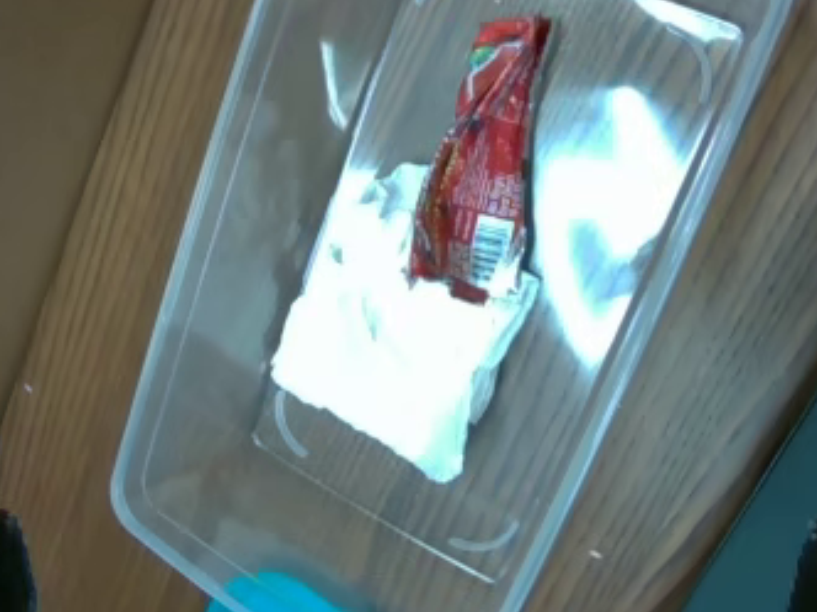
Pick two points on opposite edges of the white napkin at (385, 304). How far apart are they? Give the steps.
Physical size ≈ 11.4 cm
Edge pixels: (307, 270), (503, 356)
Size in pixels = √((503 − 307)² + (356 − 270)²) = 214 px
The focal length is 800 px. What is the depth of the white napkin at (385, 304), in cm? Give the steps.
Depth = focal length × physical size ÷ size in pixels = 800 × 11.4 ÷ 214 = 42.6 cm
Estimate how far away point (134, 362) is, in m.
0.481
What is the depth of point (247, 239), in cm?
38.0
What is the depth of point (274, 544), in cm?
45.2
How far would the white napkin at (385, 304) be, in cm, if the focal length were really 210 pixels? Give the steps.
Depth = focal length × physical size ÷ size in pixels = 210 × 11.4 ÷ 214 = 11.2 cm
